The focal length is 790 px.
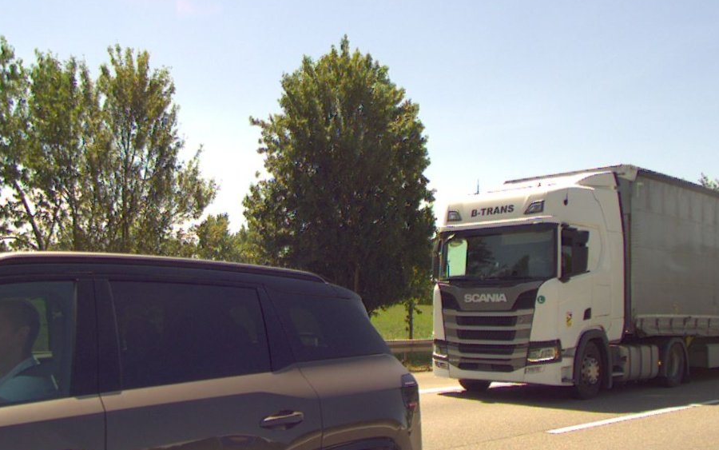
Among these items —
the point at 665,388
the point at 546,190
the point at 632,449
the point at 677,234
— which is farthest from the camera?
the point at 677,234

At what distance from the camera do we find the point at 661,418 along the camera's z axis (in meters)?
11.2

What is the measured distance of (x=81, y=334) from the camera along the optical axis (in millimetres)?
2489

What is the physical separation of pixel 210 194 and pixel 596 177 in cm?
1054

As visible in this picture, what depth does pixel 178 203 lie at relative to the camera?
2143 centimetres

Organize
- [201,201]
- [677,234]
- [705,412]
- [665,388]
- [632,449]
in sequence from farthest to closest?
[201,201] → [677,234] → [665,388] → [705,412] → [632,449]

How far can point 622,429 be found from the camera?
33.1ft

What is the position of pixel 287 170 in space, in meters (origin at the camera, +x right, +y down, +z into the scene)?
(-2.48, -1.78, 27.20)

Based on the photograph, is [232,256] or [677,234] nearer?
[232,256]

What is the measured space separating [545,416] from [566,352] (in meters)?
2.55

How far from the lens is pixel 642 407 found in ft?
41.7

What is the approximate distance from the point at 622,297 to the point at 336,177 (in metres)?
12.2

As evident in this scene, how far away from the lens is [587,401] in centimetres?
1321

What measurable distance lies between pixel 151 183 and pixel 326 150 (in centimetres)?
782

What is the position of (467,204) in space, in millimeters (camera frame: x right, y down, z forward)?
(1899, -344, 15115)

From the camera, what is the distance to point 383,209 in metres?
26.3

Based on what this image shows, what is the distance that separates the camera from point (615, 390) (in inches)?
599

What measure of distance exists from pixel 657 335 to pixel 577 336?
4258mm

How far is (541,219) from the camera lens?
13974 mm

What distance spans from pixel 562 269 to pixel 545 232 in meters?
0.86

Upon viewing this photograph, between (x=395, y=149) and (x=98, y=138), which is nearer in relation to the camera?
(x=98, y=138)

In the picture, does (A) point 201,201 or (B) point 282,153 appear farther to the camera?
(B) point 282,153

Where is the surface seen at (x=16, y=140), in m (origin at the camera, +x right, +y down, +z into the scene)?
(-8.22, -2.00, 18.25)
